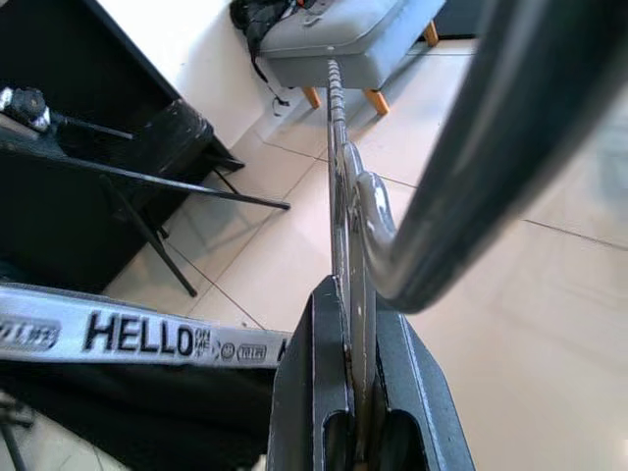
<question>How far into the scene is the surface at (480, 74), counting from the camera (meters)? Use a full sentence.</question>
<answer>Looking through the camera, the surface at (480, 74) is about 0.053m away.</answer>
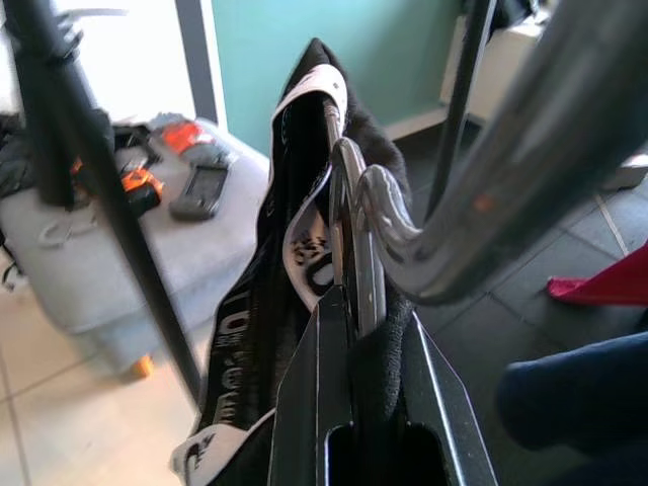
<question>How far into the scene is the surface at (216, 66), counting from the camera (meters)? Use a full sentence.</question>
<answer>Looking through the camera, the surface at (216, 66) is about 1.094m away.</answer>
